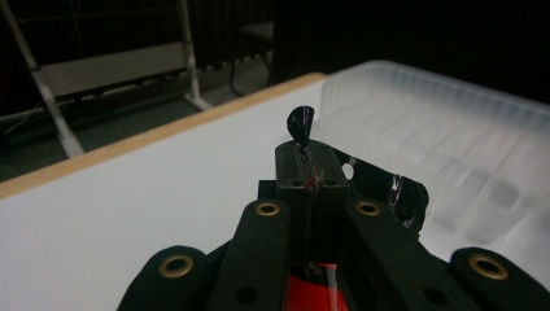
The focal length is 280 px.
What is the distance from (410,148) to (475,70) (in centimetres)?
67.8

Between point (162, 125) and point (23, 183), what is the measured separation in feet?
4.541

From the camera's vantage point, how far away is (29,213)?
0.904 feet

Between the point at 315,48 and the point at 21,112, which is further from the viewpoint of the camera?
the point at 21,112

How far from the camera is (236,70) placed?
2.432 metres

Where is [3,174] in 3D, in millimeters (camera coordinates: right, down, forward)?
(-1219, 83, 1255)

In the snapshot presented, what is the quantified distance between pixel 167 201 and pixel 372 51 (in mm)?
1011

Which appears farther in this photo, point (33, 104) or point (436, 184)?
point (33, 104)

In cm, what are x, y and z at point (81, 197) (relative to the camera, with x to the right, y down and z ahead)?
(-20.5, 4.4, 29.5)

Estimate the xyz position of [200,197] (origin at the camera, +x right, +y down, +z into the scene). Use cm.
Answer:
(-8.0, 4.5, 30.1)

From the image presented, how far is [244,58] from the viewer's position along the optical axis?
2656mm

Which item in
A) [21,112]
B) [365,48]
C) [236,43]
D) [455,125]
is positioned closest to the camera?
[455,125]

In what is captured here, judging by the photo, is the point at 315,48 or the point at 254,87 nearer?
the point at 315,48

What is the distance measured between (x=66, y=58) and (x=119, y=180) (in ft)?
5.491

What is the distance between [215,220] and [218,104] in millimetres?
1711

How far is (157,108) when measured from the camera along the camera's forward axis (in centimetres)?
181.6

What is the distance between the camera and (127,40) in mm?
1731

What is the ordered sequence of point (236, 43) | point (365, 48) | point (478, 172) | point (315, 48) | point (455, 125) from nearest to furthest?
point (478, 172) → point (455, 125) → point (365, 48) → point (315, 48) → point (236, 43)

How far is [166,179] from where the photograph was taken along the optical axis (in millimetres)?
322

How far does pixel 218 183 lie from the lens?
32.1 centimetres

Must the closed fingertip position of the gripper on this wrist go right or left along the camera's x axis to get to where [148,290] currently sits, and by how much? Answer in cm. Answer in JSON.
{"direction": "left", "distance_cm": 3.2}

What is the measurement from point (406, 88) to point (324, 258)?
1.194 ft

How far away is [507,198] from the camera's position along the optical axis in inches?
9.39

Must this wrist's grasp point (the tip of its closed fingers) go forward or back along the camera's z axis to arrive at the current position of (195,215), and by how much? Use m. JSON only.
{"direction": "forward", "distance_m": 0.167}

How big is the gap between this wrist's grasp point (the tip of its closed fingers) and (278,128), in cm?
31.3

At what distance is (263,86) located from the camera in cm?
216.3

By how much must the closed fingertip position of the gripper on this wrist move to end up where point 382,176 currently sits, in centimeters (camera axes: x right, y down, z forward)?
(3.5, 0.1, 0.5)
